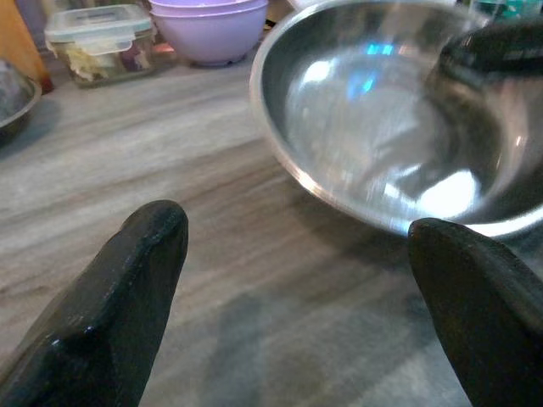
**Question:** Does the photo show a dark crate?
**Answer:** no

**Question:** What distance is the spot at pixel (95,83) from the camera at in inches?
**Answer:** about 14.4 in

**Question:** What distance is the spot at pixel (333,236) from the camera at in inches?
**Answer:** about 6.6 in

**Question:** Compare the spot at pixel (13,175) with the steel bowl at (383,127): which one is closer to the camera?
**Answer:** the steel bowl at (383,127)

